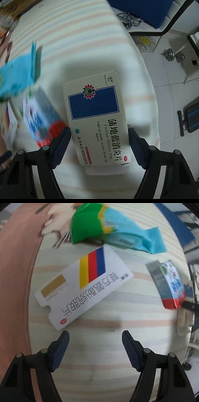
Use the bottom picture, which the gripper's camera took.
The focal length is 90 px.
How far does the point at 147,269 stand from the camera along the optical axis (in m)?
0.192

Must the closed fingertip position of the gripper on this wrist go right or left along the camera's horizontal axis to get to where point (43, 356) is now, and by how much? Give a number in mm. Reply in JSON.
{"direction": "left", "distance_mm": 40}

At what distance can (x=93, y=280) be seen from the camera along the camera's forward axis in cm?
17.0

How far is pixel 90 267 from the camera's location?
6.72 inches

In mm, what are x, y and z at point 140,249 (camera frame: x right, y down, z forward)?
(103, -133, 194)

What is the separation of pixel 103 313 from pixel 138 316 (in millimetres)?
72

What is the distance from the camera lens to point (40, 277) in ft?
0.519

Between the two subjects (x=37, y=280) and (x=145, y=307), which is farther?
(x=145, y=307)

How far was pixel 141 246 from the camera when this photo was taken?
0.181 meters

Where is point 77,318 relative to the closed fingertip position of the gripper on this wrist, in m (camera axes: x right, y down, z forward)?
(-0.034, -0.014, 0.034)

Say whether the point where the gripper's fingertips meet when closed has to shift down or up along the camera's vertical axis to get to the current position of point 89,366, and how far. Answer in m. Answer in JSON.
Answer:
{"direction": "down", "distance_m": 0.086}

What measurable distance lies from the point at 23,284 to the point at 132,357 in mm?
230

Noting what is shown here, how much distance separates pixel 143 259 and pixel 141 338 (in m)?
0.180

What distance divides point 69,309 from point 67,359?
0.101 metres

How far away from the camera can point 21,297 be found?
0.149 metres

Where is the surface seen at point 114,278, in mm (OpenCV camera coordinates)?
(29, -46, 177)

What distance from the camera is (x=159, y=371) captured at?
16.4 centimetres

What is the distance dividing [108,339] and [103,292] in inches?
3.46

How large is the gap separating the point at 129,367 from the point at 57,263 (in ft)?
0.887

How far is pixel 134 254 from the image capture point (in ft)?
0.623

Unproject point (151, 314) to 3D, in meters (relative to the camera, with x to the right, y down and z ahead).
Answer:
(0.115, 0.025, 0.184)

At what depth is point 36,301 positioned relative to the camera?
15.4 centimetres

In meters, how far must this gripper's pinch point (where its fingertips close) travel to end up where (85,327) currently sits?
0.040
